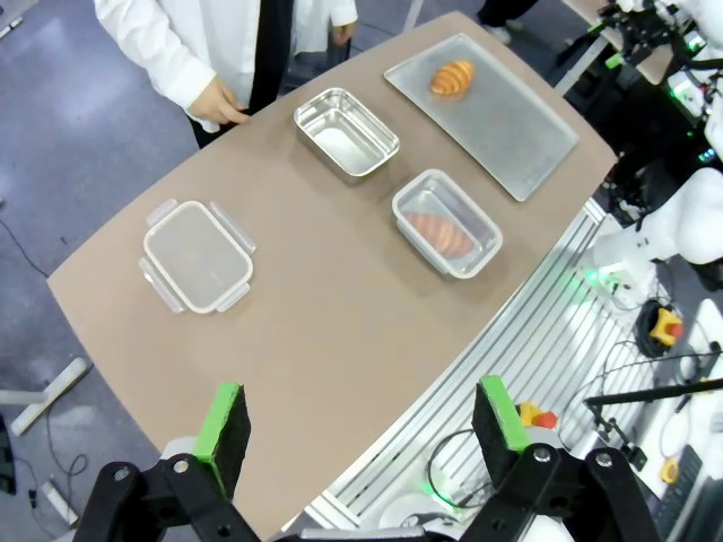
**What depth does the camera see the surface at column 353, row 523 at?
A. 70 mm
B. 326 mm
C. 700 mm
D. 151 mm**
C

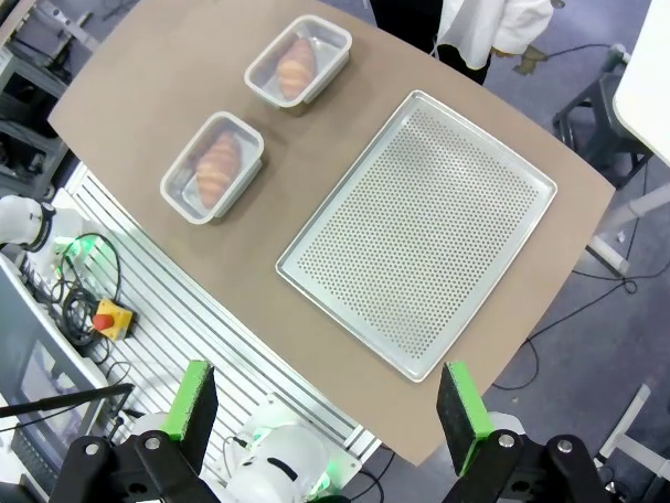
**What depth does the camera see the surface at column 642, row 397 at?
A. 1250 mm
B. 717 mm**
A

